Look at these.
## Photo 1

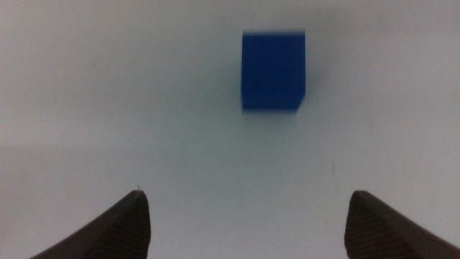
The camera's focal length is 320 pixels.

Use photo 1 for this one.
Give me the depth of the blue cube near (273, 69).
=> 25.3 cm
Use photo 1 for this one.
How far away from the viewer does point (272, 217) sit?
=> 28.0 cm
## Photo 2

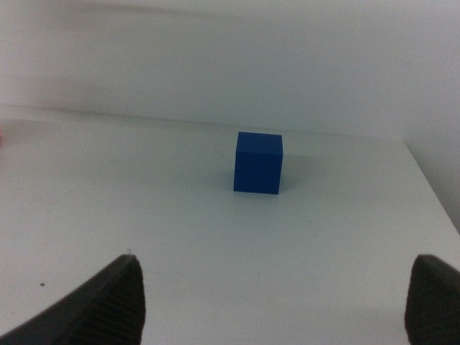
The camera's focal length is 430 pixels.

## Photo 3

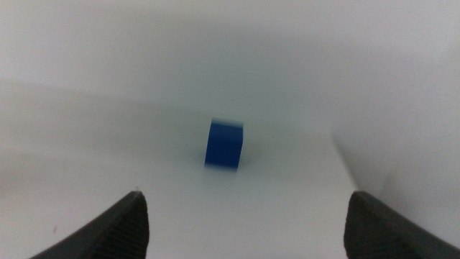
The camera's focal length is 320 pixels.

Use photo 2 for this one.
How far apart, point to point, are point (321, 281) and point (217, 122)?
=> 33.7 cm
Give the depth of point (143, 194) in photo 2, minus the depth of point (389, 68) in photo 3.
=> -13.1 cm
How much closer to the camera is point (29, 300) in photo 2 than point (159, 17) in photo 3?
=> 24.2 cm
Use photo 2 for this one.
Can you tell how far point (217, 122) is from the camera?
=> 64.4 cm
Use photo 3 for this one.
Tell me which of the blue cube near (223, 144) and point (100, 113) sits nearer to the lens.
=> the blue cube near (223, 144)
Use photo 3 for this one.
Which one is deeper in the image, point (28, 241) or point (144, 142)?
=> point (144, 142)
